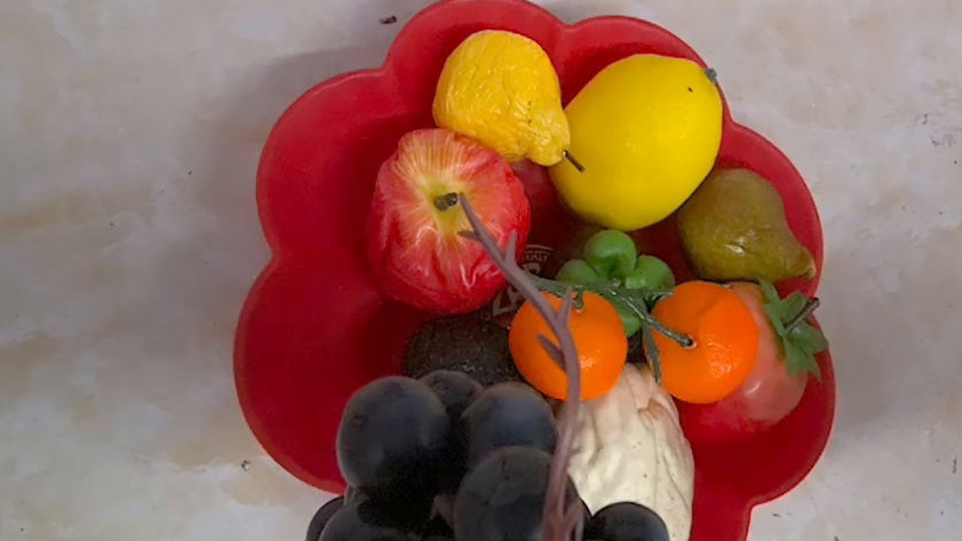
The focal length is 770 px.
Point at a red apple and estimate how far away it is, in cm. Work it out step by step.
Location: (429, 260)
Edge pixels: (424, 309), (469, 140)
Size in the image = √((469 − 424)² + (309 − 140)²) = 175 px
Real size ≈ 6.5 cm
Distance = focal length × real size / size in the image = 770 × 6.5 / 175 = 28.6 cm
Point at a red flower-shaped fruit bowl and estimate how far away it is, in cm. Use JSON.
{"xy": [322, 336], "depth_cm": 30.3}
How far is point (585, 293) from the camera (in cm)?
28.9
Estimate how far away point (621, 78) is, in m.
0.325
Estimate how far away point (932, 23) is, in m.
0.481
